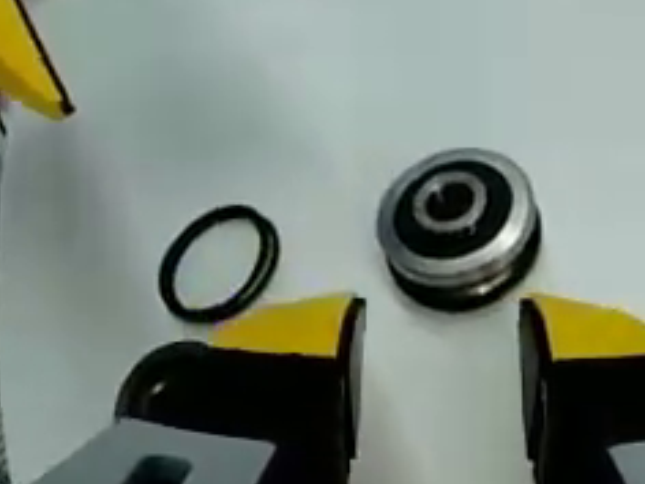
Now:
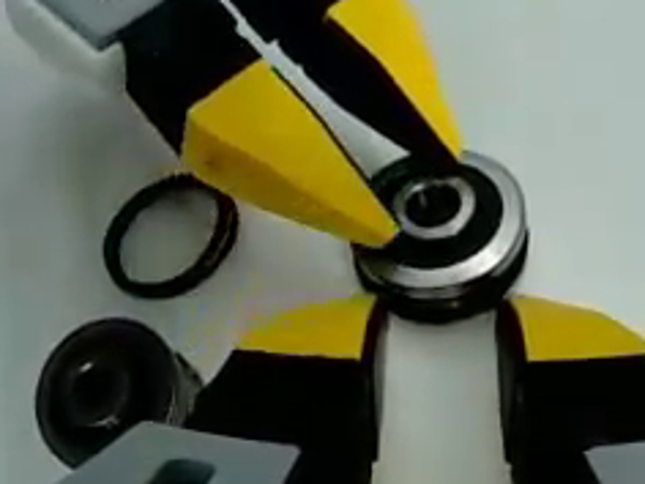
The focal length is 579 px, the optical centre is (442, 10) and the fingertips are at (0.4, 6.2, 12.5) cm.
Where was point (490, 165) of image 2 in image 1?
[498, 159]
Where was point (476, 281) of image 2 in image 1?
[489, 267]
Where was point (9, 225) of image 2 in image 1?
[65, 273]
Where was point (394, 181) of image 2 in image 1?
[415, 181]
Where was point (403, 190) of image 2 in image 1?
[422, 188]
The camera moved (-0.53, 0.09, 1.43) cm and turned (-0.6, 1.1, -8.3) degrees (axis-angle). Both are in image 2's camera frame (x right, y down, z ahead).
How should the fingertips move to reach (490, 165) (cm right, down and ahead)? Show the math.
Same point in image 1: (498, 159)
Lens distortion: small
Without the rotation = (498, 159) rotated by (0.6, -1.1, 8.3) degrees = (465, 158)
Shift in x = 465 - 490 = -25 px
Pixels from centre = 465 - 442 = 23 px
Depth = (focal length * move right - pixels from centre * move ahead) / shift = (579 * (-0.53) - 23 * 1.43) / (-25) = (-306.87 - 32.89) / (-25) = -339.76 / (-25) = 13.6 cm
Right of the camera = (x - centre x) * depth / focal length = (490 - 442) * 13.6 / 579 = 1.1 cm
Down from the camera = (y - centre y) * depth / focal length = (165 - 10) * 13.6 / 579 = 3.6 cm
Offset = (right, down, depth) - fingertips = (1.1, 3.6, 13.6) - (0.4, 6.2, 12.5) = (0.7, -2.6, 1.1) cm
Between the fingers? no
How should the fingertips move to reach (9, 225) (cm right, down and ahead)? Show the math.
Same point in image 1: (65, 273)
Lens distortion: too large to triangulate
Depth: about 15.4 cm
Right of the camera: about -15.5 cm
Down from the camera: about 7.7 cm
Offset = (right, down, depth) - fingertips = (-15.5, 7.7, 15.4) - (0.4, 6.2, 12.5) = (-15.9, 1.5, 2.9) cm
Between the fingers? no
